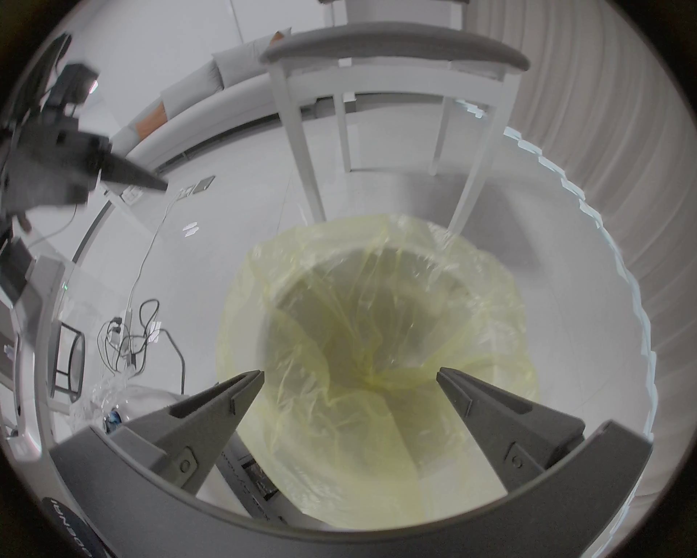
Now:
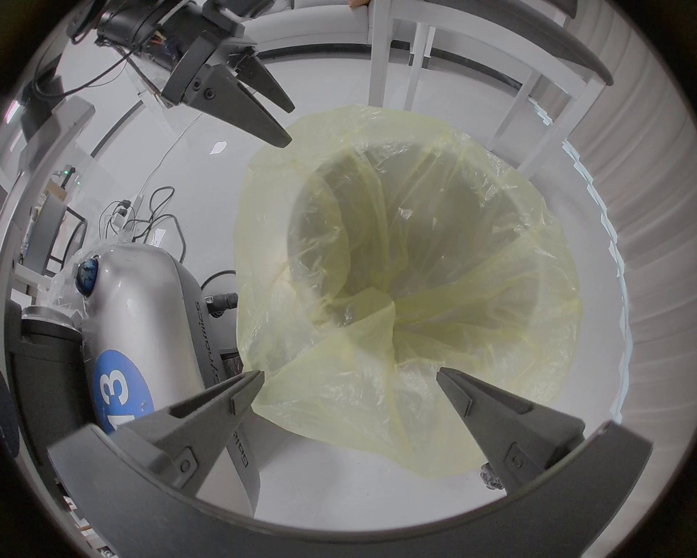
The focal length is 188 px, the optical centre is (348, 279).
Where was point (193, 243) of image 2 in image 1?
[190, 355]
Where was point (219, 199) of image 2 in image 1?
[201, 308]
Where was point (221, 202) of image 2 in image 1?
[204, 310]
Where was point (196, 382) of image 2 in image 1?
[230, 497]
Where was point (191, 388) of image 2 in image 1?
[228, 502]
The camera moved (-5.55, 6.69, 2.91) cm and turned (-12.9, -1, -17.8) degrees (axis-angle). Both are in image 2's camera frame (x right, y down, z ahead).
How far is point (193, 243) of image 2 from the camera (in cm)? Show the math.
Match in image 1: (190, 355)
Lens distortion: too large to triangulate
Depth ≈ 40.0 cm
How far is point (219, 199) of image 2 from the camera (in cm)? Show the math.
Match in image 1: (201, 308)
Lens distortion: too large to triangulate
Depth ≈ 43.9 cm
